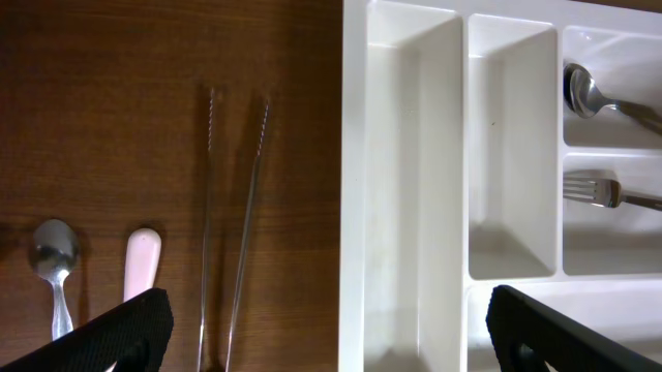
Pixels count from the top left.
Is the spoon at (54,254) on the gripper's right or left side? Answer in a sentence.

I'd say left.

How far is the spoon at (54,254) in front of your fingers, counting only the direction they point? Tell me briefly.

Looks like 4.5 in.

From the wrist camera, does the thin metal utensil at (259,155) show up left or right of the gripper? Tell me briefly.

Left, no doubt.

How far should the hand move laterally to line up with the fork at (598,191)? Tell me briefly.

Around 9.6 in right.

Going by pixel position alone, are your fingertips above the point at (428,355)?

Yes.

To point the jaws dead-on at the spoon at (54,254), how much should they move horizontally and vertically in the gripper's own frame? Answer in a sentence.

Move 7.5 in left and 2.8 in down.

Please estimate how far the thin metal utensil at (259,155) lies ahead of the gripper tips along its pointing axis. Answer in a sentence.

It's 6.9 in.

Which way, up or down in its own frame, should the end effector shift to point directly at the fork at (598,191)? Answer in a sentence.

Move the gripper down.

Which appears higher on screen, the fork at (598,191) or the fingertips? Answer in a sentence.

In the image, the fork at (598,191) appears higher than the fingertips.

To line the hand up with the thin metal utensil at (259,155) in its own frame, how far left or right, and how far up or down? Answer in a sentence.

Shift 2.2 in left and 0.8 in down.

